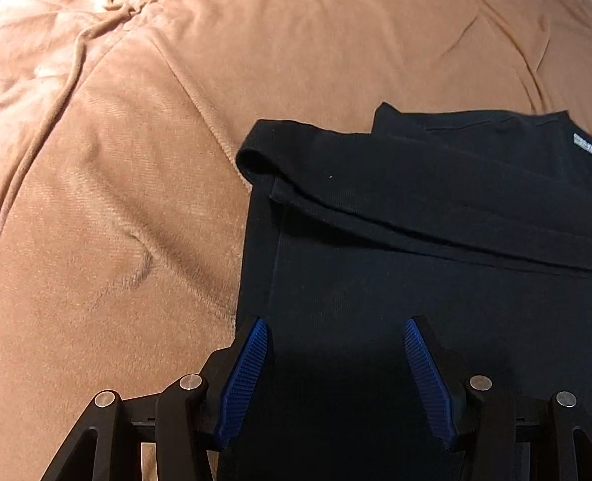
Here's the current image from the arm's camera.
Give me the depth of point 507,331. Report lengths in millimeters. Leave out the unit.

116

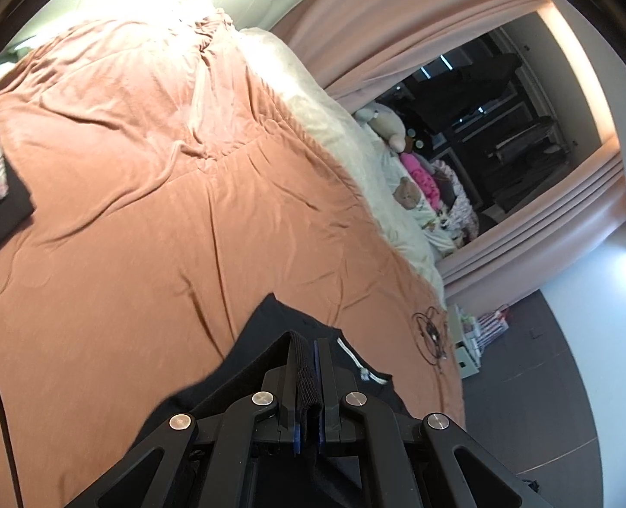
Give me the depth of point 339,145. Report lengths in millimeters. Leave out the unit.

855

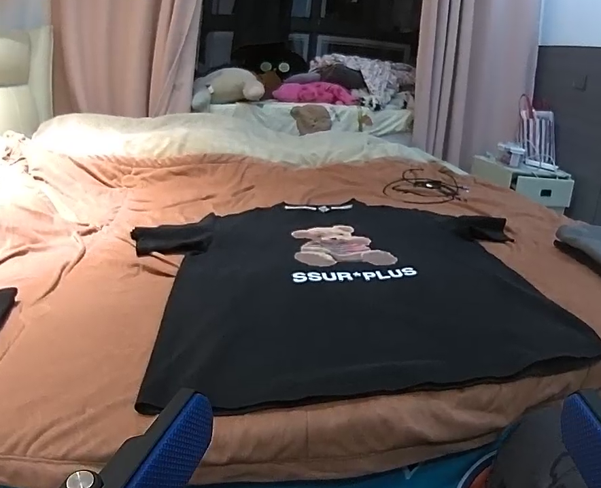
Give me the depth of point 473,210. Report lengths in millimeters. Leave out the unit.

1020

